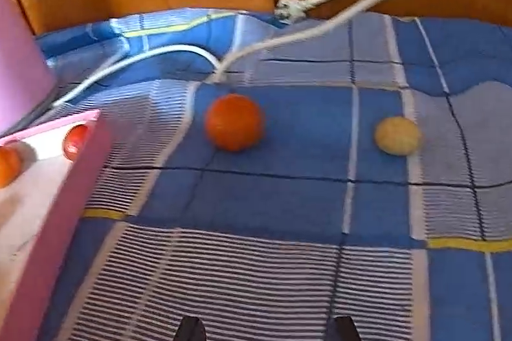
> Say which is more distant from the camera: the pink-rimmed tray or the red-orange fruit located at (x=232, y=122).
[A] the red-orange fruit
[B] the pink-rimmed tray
A
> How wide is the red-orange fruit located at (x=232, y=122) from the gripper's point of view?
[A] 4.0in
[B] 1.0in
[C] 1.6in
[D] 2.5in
C
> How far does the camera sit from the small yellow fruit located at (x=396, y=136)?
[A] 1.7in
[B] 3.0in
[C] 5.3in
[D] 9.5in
D
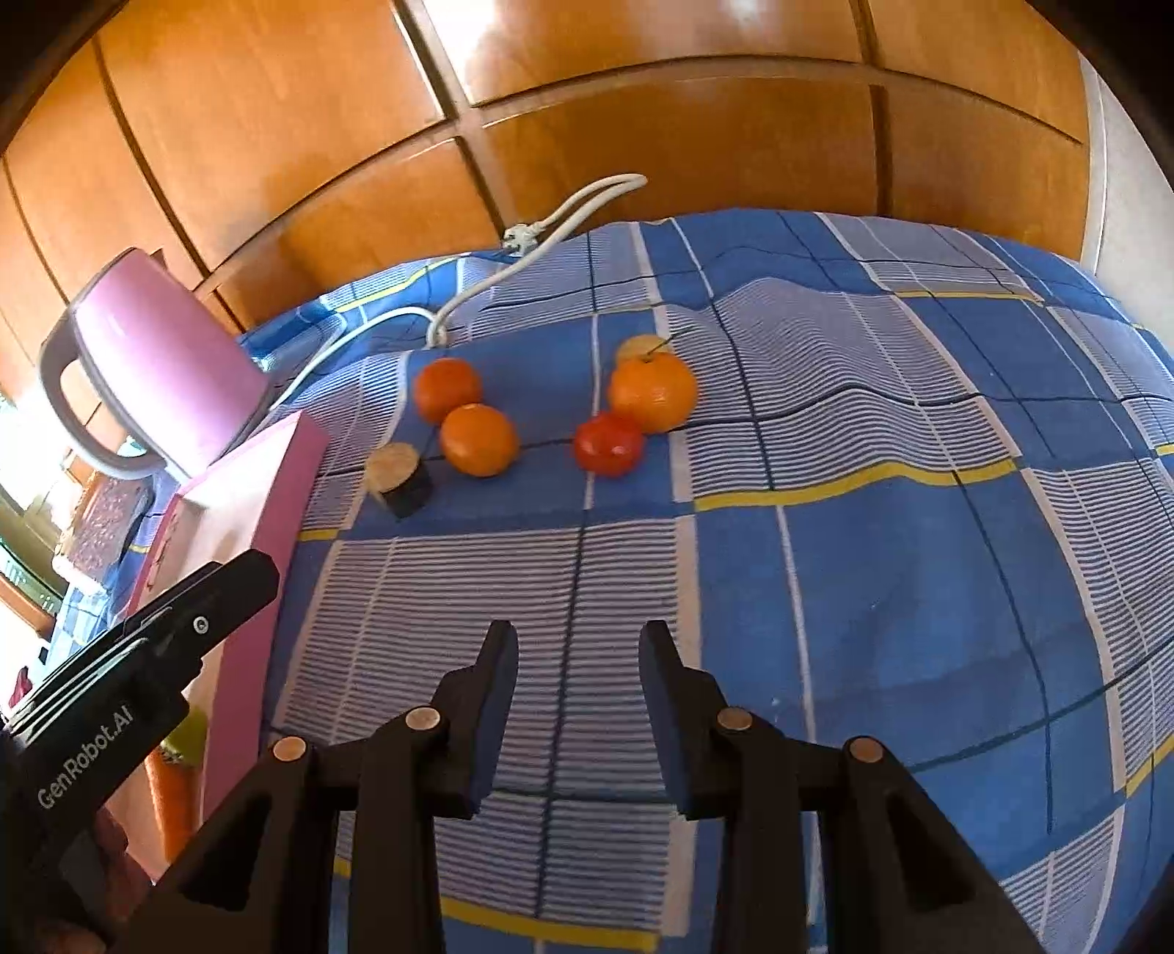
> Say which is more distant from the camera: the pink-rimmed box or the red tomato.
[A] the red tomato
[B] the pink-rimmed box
B
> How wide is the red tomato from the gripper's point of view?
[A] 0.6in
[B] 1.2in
B
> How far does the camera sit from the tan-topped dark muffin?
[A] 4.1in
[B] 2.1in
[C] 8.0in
C
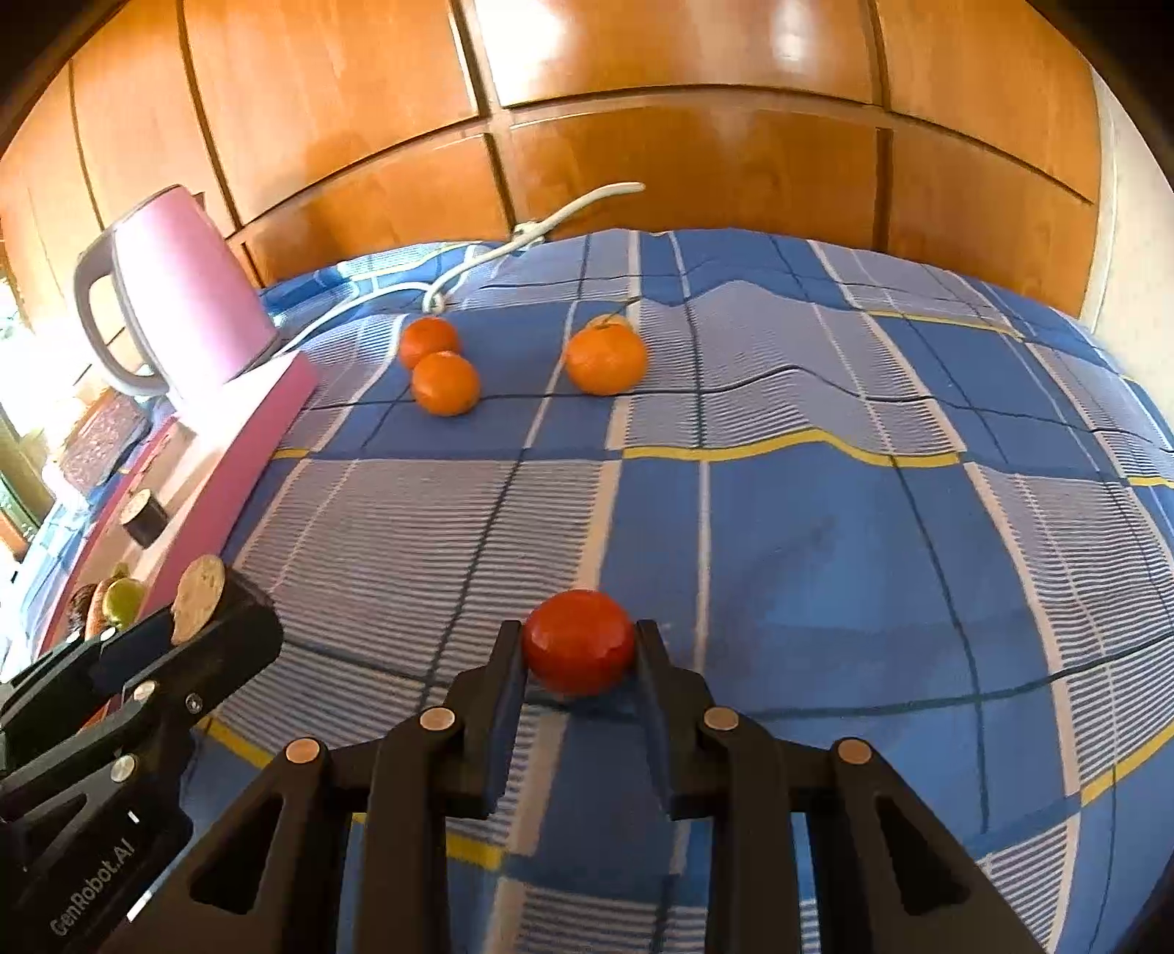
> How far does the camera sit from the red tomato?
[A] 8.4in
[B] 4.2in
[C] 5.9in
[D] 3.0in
B
